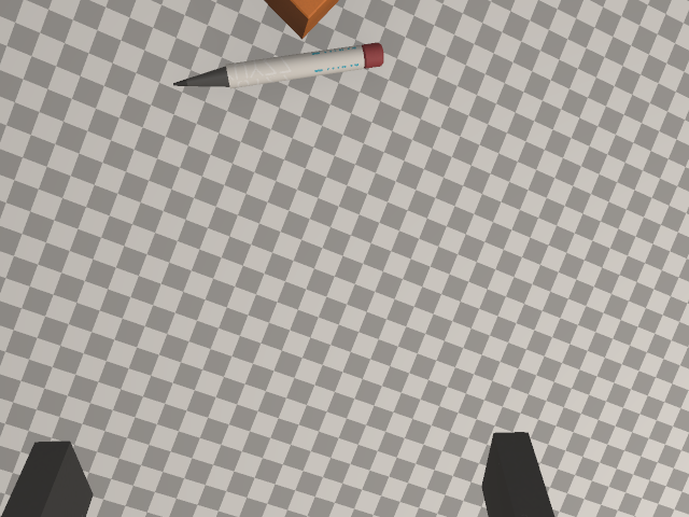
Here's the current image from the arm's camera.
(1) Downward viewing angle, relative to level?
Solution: Roughly 80°.
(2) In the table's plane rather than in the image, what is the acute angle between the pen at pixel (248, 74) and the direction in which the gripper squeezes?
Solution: Roughly 9°.
